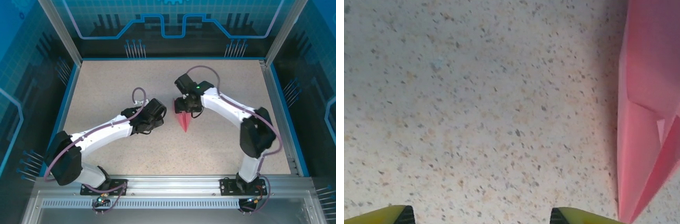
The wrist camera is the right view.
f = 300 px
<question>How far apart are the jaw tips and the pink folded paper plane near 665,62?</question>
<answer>19.8 cm</answer>
